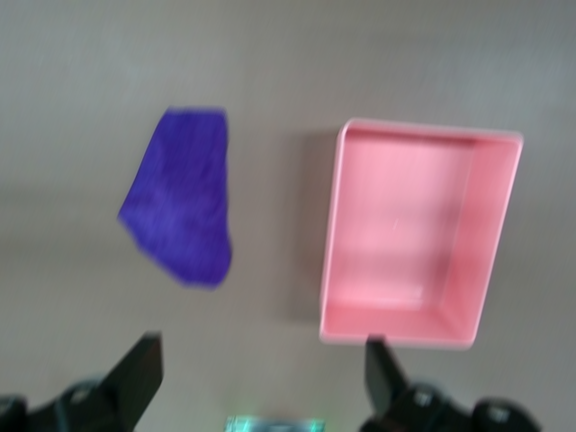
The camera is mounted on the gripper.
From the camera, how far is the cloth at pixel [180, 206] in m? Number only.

0.565

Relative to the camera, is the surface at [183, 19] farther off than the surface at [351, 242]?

no

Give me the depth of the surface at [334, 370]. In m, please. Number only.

0.656

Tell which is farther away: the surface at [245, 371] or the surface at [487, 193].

surface at [245, 371]

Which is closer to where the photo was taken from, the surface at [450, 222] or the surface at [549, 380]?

surface at [450, 222]

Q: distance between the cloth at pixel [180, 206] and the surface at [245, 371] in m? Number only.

0.334

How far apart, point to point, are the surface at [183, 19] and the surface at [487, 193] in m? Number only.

0.511

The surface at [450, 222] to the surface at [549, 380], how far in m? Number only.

0.395

